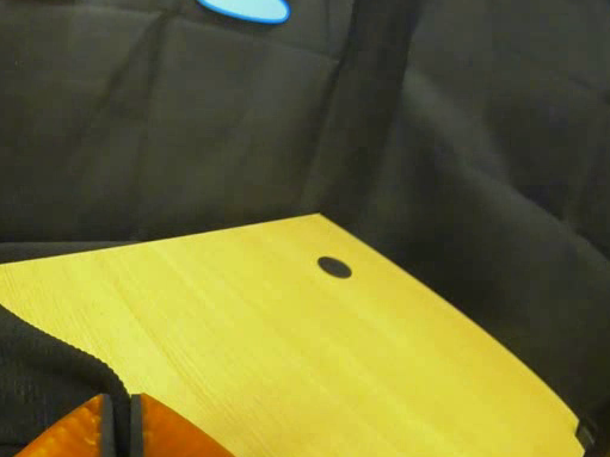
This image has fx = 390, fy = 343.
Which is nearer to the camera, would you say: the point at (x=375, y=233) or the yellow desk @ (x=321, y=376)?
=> The yellow desk @ (x=321, y=376).
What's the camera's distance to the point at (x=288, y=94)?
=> 56.8 centimeters.
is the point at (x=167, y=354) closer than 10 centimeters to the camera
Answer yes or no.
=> No.
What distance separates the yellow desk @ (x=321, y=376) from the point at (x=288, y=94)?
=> 45.3 centimeters.
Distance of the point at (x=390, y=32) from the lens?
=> 67.9 centimeters.
